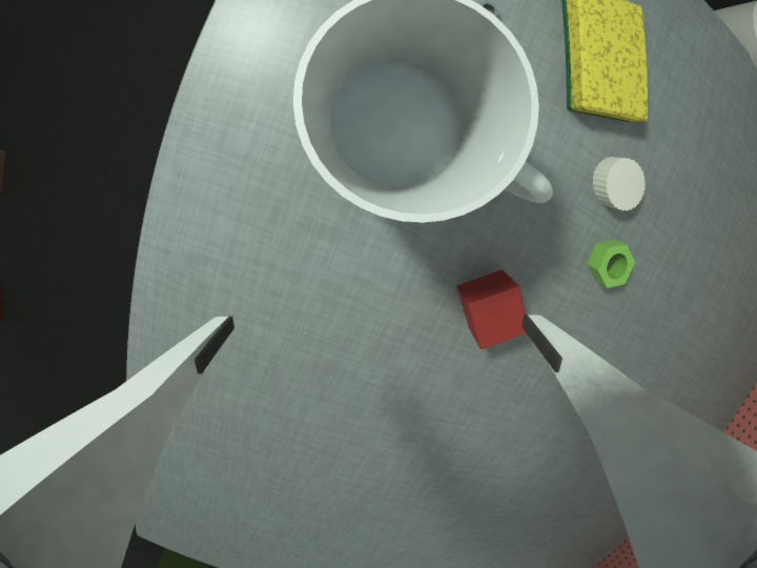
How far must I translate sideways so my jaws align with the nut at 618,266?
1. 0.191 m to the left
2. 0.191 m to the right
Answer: 2
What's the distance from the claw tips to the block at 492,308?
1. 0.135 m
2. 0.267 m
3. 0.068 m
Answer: 1
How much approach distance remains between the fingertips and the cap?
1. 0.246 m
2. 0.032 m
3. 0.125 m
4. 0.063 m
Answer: 3
